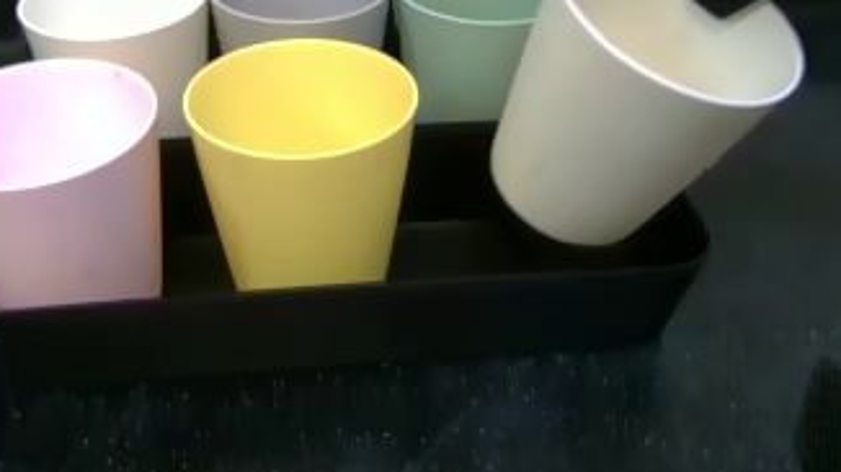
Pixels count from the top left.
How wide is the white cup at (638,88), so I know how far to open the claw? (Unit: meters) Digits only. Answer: 0.087
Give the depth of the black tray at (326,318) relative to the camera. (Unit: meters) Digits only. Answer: 0.270
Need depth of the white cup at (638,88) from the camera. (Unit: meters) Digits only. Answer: 0.223
